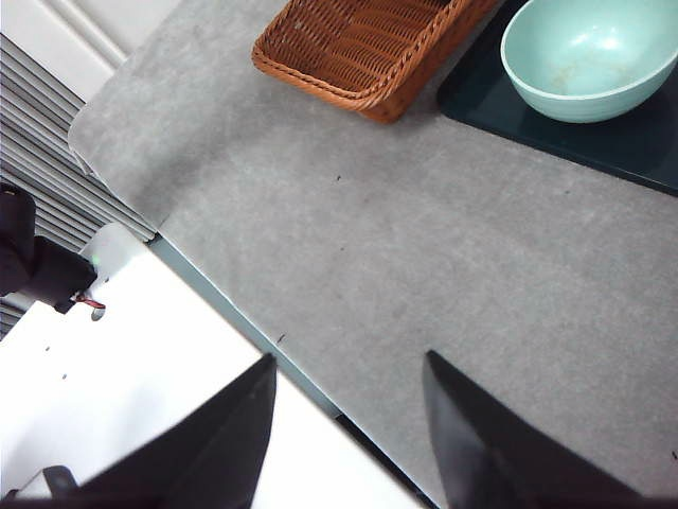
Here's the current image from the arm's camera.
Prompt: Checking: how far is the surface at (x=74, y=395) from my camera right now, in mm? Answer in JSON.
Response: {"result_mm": 466}

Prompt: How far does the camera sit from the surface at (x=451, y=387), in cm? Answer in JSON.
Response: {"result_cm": 10.0}

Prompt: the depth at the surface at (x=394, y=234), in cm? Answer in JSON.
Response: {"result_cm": 39.4}

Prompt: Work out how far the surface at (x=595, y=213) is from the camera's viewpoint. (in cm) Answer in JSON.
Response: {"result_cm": 33.4}

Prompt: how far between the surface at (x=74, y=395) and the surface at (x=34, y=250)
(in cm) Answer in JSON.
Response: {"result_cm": 14.5}

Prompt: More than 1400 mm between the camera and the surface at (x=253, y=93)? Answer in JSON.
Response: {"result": false}

